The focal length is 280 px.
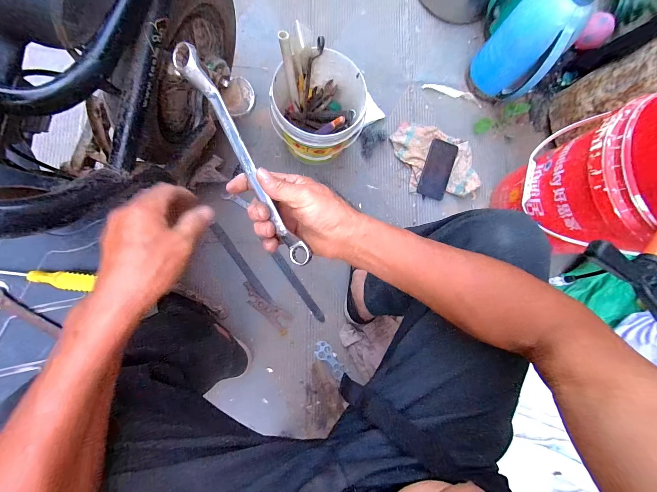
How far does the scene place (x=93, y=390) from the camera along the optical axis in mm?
220

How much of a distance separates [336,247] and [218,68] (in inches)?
19.68

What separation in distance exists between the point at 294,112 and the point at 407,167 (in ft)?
1.123

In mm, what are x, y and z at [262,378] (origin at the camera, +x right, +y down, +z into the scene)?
(-166, 332, 713)

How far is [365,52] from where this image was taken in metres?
0.848

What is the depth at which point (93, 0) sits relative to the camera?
10.81 inches

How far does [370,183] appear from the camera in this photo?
0.799m

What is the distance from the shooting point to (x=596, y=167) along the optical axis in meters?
0.514

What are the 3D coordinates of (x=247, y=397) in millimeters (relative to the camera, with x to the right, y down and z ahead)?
(-201, 372, 700)

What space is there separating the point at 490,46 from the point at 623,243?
1.975ft

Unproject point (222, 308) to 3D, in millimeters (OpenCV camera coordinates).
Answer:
(-265, 157, 711)

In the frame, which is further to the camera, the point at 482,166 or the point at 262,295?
the point at 482,166

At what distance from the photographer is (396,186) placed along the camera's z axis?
2.645ft

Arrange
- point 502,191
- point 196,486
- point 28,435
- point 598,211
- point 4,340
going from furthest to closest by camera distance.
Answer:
point 502,191 > point 598,211 > point 4,340 > point 196,486 > point 28,435

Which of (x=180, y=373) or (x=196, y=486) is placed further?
(x=180, y=373)

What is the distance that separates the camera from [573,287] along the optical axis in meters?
0.849

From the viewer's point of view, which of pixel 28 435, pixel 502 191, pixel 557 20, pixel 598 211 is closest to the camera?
pixel 28 435

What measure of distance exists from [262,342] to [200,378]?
0.555 feet

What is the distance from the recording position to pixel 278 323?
2.401ft

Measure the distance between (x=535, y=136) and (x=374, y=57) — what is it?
588 millimetres

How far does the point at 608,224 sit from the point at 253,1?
101.4 cm

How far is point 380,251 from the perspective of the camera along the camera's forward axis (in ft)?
0.951

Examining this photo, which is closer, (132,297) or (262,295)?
(132,297)
